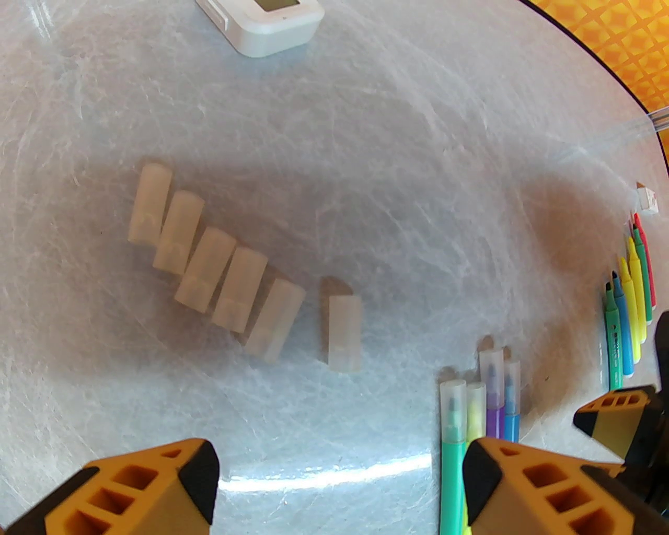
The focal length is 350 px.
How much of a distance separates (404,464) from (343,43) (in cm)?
26.2

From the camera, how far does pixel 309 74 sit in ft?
0.586

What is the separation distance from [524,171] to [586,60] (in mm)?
349

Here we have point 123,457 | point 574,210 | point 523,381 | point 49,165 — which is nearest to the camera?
point 123,457

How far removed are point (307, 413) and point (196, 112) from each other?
165 millimetres

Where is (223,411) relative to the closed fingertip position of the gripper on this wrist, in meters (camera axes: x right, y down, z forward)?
(-0.046, 0.016, 0.061)

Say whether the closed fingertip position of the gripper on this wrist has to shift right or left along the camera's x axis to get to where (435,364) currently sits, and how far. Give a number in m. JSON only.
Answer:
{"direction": "right", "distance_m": 0.063}

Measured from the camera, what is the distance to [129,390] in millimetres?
139

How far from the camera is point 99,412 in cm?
13.2

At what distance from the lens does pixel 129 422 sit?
0.449 ft

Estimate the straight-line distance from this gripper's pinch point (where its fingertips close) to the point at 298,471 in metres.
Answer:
0.087

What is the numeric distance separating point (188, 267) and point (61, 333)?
7.7cm

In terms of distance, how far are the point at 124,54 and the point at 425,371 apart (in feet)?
0.853

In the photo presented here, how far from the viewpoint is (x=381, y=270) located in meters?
0.182

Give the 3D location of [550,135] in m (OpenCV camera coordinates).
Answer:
(0.195, -0.131, 0.245)

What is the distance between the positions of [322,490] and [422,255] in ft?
0.459

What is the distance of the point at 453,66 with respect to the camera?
8.47 inches

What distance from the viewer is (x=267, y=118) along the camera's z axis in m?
0.169

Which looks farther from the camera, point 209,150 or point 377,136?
point 377,136

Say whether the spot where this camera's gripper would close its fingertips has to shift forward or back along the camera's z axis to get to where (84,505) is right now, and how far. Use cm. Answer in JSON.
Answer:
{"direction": "back", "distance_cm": 4.6}

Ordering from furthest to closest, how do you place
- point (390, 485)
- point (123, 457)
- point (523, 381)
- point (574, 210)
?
point (574, 210), point (523, 381), point (390, 485), point (123, 457)

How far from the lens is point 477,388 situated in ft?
0.604

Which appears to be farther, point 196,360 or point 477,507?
point 196,360

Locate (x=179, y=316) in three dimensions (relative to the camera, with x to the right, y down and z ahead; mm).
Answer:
(-70, 16, 150)

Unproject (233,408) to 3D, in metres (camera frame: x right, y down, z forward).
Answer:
(-0.047, 0.060, 0.154)

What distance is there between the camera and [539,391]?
0.707ft

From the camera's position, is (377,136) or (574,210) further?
(574,210)
